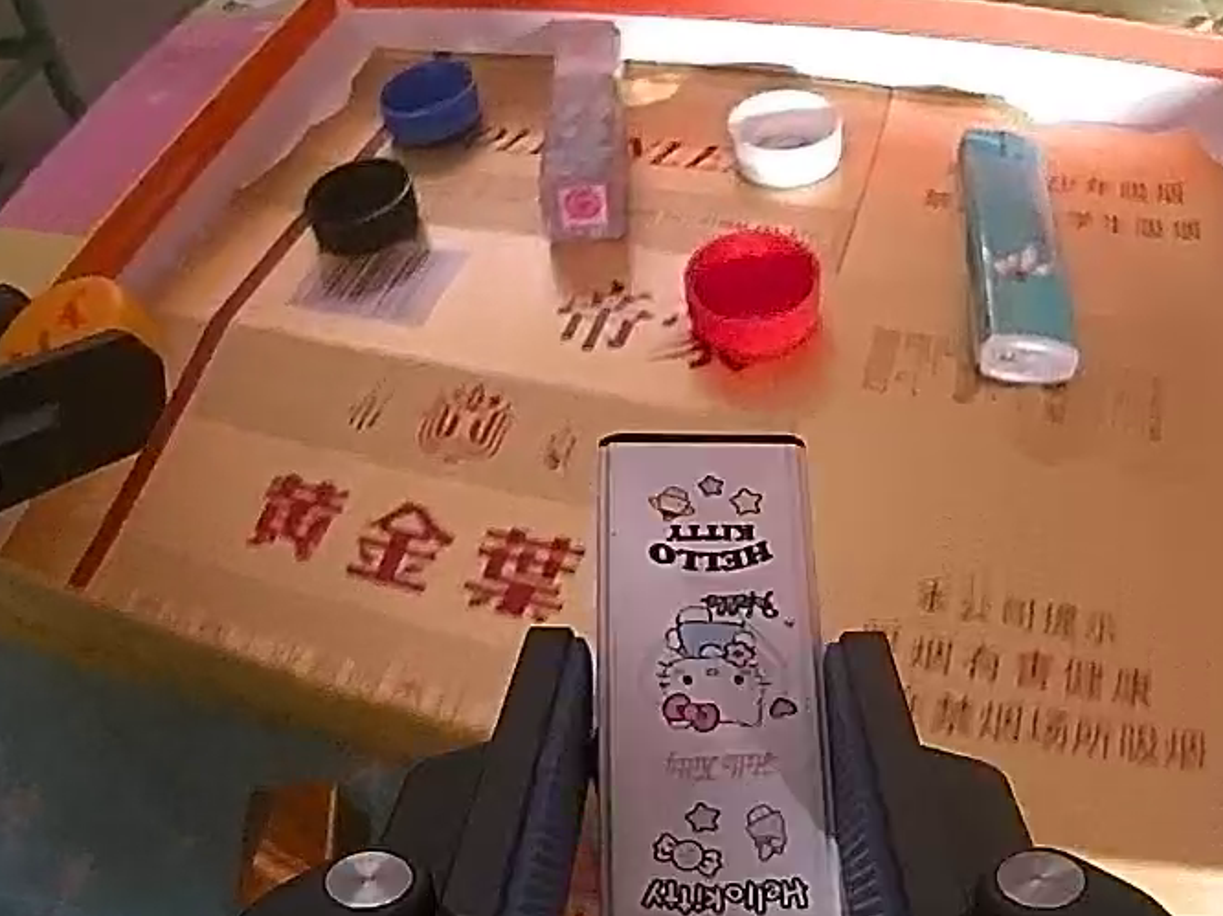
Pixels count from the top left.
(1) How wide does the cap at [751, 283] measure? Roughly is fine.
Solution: Just about 3cm.
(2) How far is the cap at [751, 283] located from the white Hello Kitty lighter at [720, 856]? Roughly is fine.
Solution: Just about 16cm.
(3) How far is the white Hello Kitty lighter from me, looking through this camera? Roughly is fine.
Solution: It's 11cm away.
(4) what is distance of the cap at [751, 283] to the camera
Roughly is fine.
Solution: Depth: 26cm.
